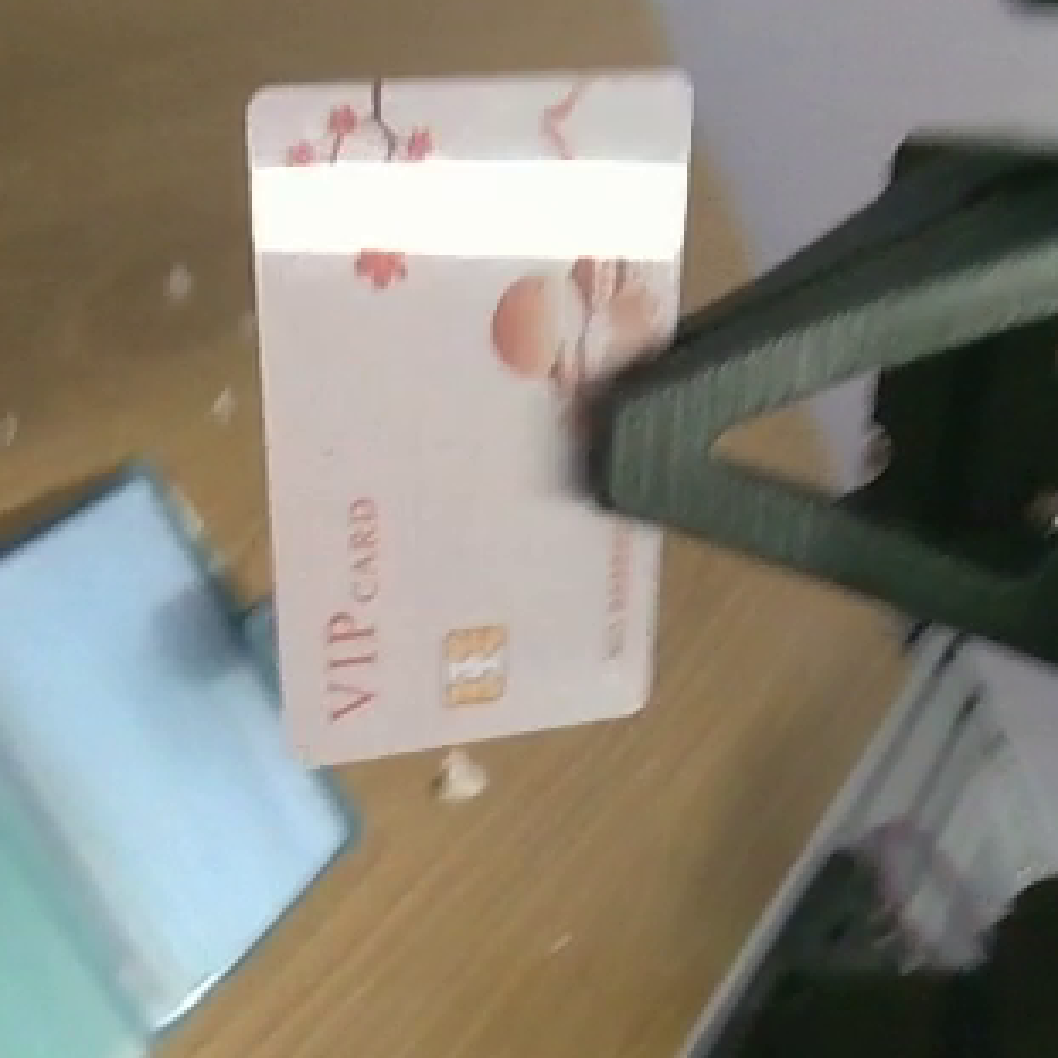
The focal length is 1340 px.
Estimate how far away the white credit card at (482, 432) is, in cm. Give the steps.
Actual size ≈ 8.3 cm
Endpoints: (466, 80), (496, 736)
Size in pixels = √((496 - 466)² + (736 - 80)²) = 657 px
Distance = focal length · actual size / size in pixels = 1340 · 8.3 / 657 = 16.9 cm
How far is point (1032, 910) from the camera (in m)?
0.397
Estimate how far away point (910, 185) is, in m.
0.190
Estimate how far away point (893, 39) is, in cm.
56.7
